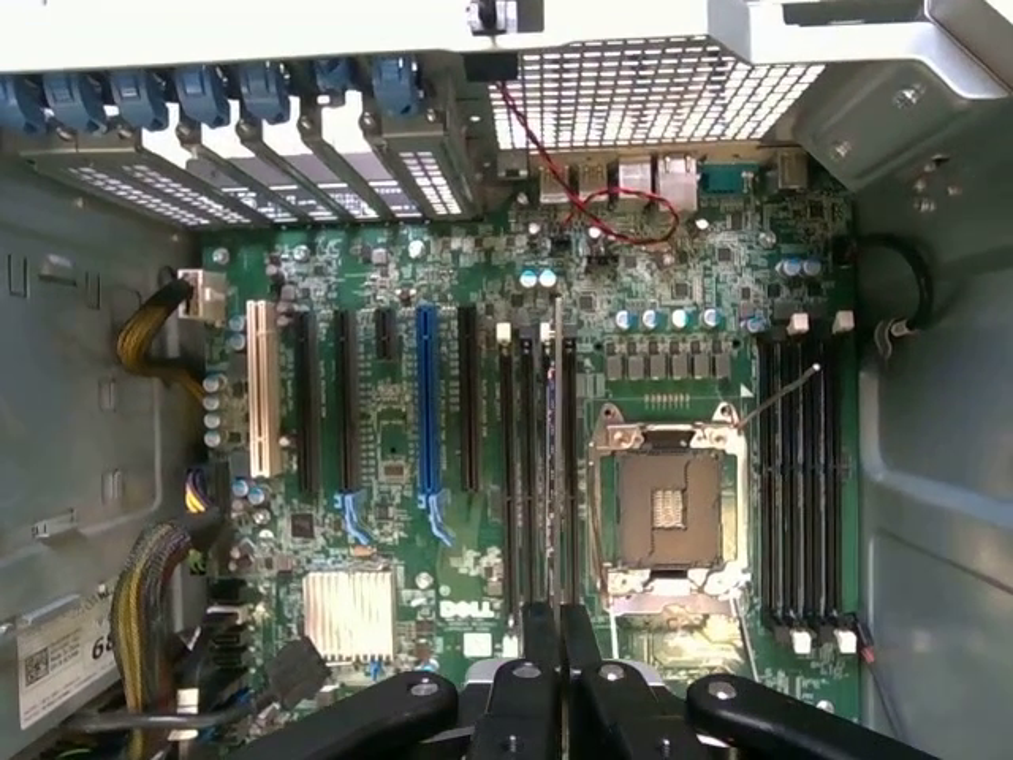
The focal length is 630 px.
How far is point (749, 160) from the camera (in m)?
0.283
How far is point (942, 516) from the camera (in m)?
0.239
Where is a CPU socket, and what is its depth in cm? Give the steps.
Position in the image: (668, 516)
Edge pixels: (668, 423), (668, 596)
Size in the image = 596 - 423 = 173 px
Physical size ~ 8.3 cm
Distance from the camera = focal length * physical size / size in the image = 630 * 8.3 / 173 = 30.2 cm
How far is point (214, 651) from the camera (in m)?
0.310
